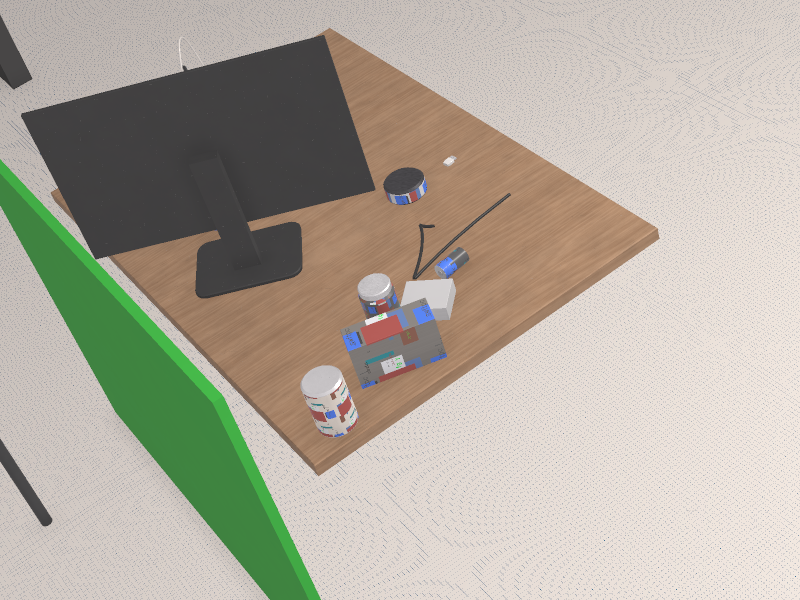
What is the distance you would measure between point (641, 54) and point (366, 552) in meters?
1.854

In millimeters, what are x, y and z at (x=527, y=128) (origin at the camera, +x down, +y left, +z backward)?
(-488, -363, -4124)

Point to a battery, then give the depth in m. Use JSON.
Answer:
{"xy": [451, 263], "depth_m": 2.704}

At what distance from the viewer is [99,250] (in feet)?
9.373

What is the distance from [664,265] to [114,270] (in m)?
1.563

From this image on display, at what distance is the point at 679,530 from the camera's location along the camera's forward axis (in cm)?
298.3

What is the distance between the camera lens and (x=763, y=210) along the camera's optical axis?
3.627 metres

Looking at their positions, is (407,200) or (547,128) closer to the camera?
(407,200)

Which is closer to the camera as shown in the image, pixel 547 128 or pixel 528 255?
pixel 528 255

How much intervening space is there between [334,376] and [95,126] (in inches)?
26.55

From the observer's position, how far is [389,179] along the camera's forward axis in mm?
2932

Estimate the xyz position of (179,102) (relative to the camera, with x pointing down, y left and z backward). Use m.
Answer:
(-0.360, 0.402, -2.645)

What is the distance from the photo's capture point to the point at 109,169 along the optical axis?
273.2cm

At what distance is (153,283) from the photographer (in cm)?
293.3

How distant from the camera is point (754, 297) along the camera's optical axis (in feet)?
11.203

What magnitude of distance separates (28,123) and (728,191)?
1.855 metres

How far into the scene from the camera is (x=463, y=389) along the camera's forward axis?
3432 millimetres

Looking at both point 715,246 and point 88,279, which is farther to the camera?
point 715,246

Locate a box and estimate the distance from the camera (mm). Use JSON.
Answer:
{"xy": [394, 343], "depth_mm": 2513}
